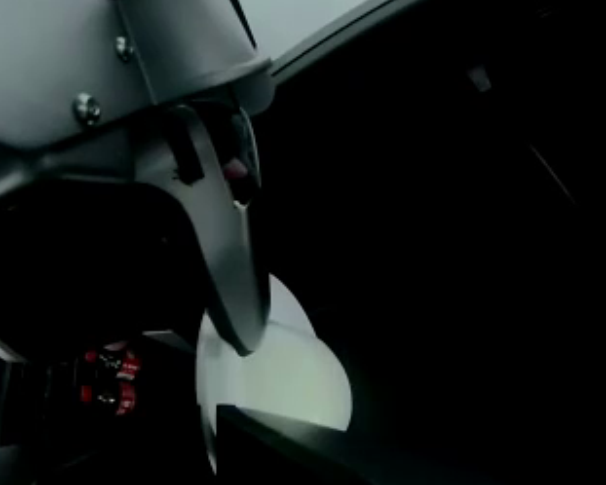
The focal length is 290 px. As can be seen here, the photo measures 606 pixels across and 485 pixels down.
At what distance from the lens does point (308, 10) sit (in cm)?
37.7

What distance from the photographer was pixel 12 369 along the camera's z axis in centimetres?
37.6

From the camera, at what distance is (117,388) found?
0.406 meters

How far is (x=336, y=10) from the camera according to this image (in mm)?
385

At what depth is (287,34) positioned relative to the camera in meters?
0.398

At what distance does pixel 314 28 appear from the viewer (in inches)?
15.73
